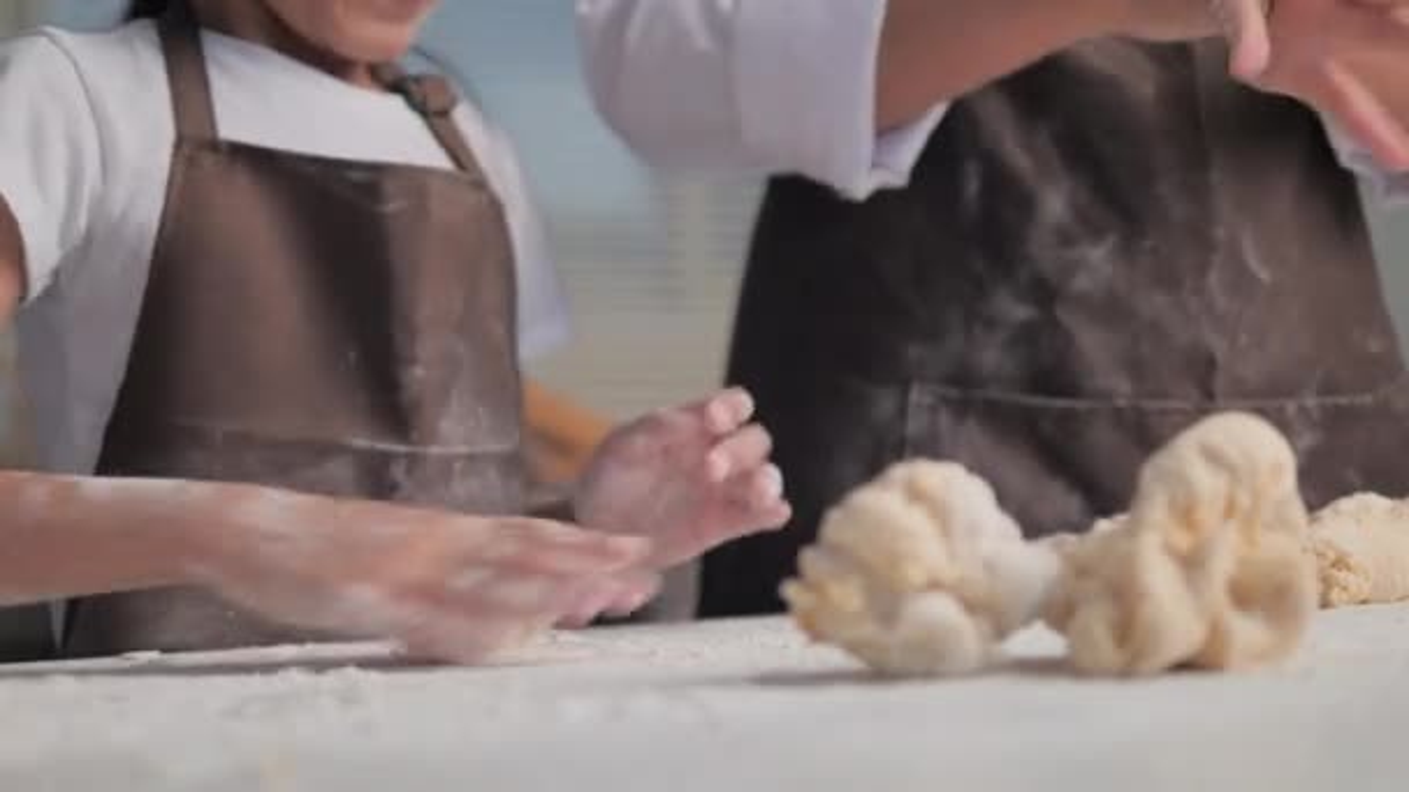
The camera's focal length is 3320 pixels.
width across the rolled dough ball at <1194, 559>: 8.2 centimeters
